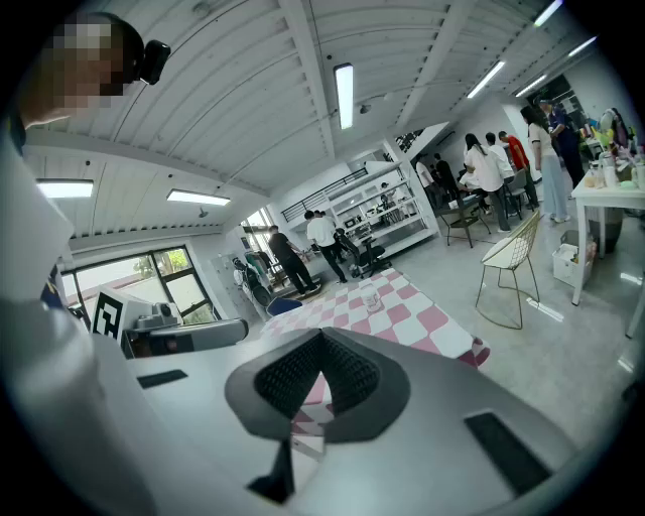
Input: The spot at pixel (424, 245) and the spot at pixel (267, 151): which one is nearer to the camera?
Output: spot at pixel (267, 151)
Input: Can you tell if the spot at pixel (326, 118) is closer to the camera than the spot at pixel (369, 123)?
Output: yes
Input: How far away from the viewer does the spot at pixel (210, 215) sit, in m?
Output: 3.21
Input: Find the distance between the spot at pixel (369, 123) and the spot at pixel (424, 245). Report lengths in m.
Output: 2.95
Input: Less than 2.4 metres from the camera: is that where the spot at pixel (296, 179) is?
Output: no
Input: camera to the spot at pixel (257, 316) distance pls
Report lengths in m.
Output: 3.60
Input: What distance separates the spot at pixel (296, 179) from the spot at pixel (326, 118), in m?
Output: 1.87
